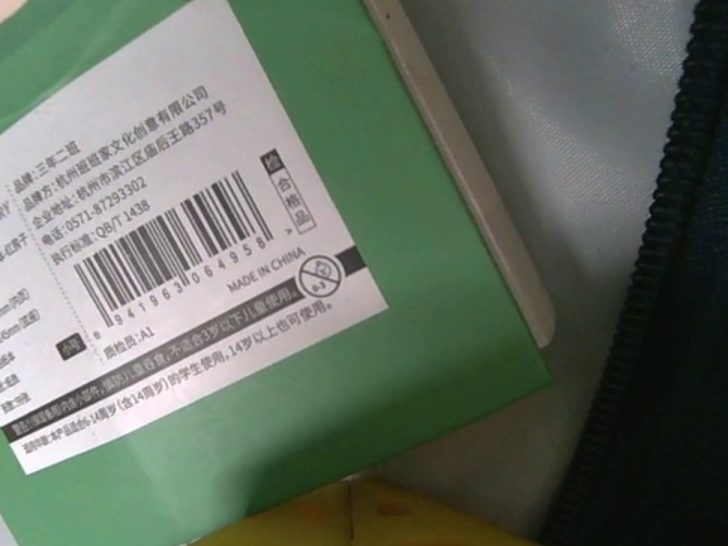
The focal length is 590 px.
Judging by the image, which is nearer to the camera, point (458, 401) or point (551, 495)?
point (458, 401)

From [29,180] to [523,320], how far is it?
0.212 feet

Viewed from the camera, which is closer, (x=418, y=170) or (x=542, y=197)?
(x=418, y=170)

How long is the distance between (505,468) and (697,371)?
0.031 meters

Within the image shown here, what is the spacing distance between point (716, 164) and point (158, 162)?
0.072 meters

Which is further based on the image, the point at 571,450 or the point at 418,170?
the point at 571,450

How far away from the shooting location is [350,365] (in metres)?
0.071

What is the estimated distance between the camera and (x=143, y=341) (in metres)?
0.076

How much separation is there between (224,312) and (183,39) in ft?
0.107

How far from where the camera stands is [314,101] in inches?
2.62

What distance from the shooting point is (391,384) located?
0.071 m

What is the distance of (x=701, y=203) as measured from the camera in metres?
0.080

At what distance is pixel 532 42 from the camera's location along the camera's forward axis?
0.085m

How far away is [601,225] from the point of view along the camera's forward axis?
0.280 ft

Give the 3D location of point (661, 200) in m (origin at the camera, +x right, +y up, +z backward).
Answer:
(0.041, 0.010, -0.081)

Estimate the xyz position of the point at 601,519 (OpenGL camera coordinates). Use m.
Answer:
(0.035, -0.037, -0.087)

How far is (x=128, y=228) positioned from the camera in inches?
2.87

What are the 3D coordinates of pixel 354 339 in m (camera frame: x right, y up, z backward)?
(-0.001, -0.008, -0.070)

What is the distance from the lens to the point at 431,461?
0.311 feet
